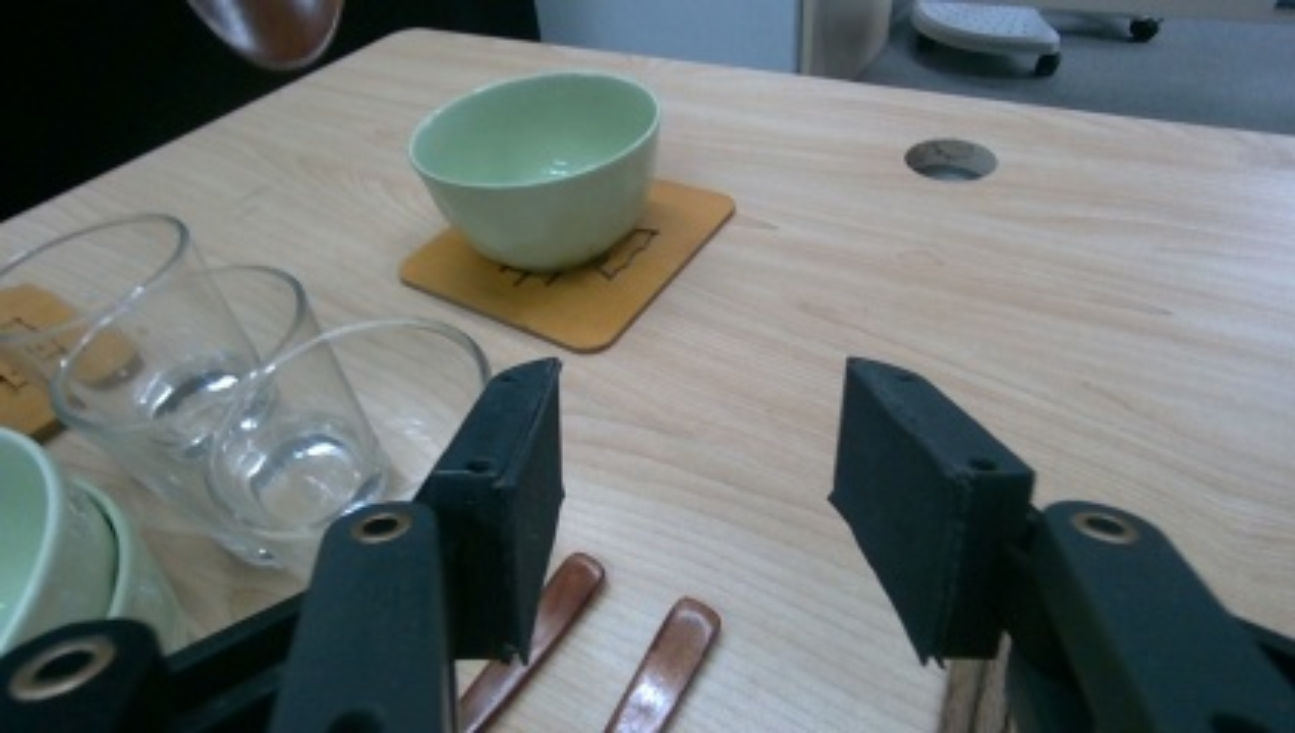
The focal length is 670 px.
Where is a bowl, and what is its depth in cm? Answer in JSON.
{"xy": [532, 154], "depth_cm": 37.4}
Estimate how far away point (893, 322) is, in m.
0.291
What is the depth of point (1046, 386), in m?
0.258
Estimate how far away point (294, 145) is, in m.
0.494
